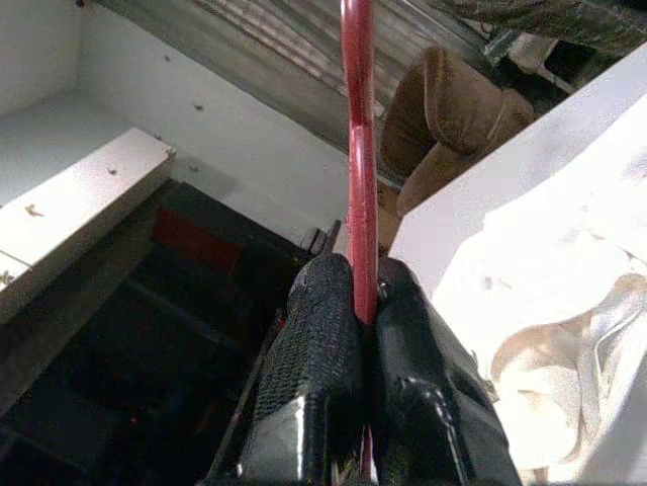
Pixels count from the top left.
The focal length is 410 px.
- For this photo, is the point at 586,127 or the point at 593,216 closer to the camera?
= point at 593,216
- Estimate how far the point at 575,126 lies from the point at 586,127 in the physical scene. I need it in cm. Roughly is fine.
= 2
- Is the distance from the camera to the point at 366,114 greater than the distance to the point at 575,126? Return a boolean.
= False
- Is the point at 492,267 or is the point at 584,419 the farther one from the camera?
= point at 492,267
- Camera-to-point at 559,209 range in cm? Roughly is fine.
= 30
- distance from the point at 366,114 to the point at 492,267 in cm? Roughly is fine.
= 30
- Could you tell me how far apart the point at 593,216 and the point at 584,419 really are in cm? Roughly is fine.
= 13
